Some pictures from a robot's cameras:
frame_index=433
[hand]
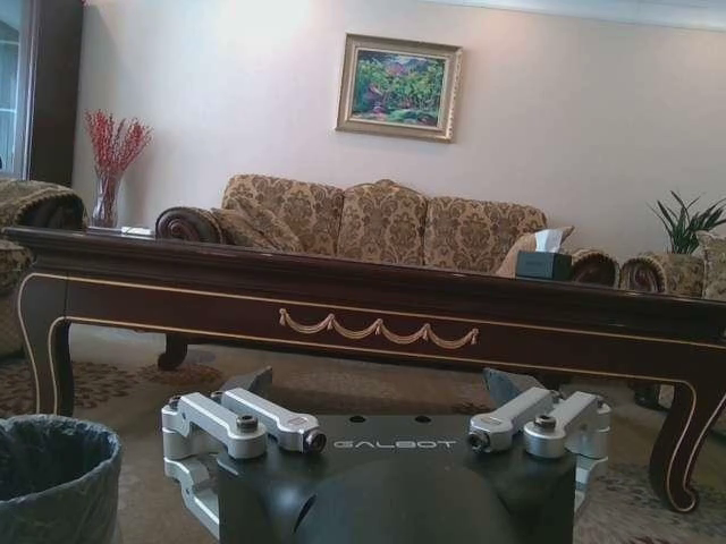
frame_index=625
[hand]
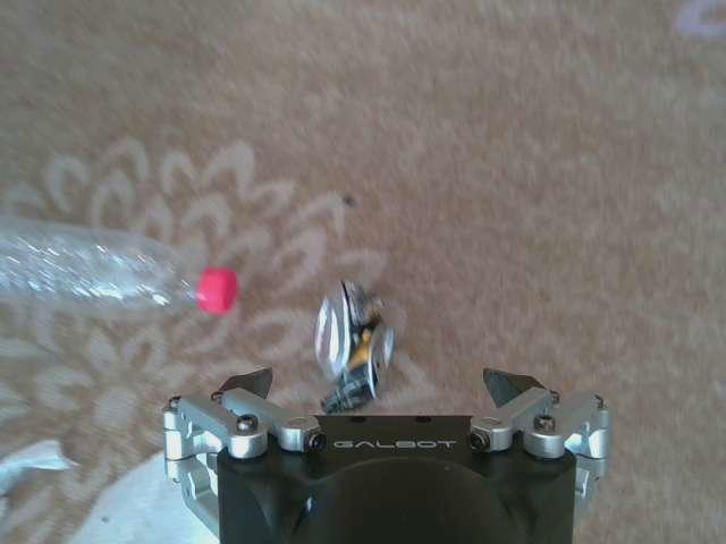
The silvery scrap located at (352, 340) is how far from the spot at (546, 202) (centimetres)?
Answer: 21 cm
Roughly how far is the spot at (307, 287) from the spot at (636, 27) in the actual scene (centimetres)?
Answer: 40 cm
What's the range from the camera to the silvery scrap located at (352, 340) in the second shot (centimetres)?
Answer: 27 cm
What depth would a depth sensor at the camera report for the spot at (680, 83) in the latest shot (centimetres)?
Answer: 40 cm
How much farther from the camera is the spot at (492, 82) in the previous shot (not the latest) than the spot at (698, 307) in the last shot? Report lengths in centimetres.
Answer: 270 cm
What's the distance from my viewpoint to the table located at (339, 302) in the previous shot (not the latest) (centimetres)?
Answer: 101 cm
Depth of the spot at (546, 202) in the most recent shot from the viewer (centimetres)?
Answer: 37 cm
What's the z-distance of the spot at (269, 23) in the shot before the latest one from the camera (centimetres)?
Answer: 303 cm
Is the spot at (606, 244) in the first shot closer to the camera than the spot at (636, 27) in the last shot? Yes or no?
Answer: No
